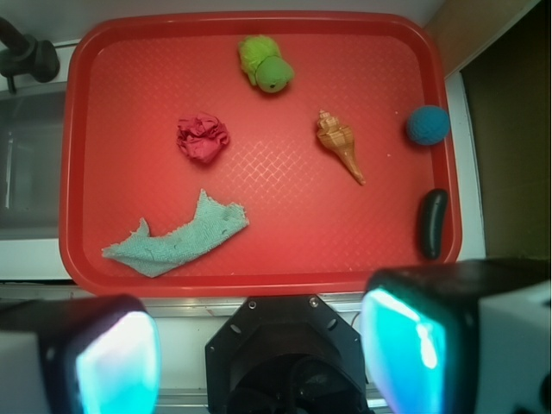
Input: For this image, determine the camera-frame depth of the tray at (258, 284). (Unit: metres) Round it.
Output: 0.28
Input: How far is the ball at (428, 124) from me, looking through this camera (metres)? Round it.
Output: 0.29
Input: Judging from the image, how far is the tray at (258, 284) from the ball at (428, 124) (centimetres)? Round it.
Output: 24
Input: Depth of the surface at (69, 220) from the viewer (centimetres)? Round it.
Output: 28
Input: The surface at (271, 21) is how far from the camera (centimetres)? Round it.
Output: 31
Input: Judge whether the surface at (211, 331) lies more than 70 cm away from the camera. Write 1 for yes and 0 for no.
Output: 0
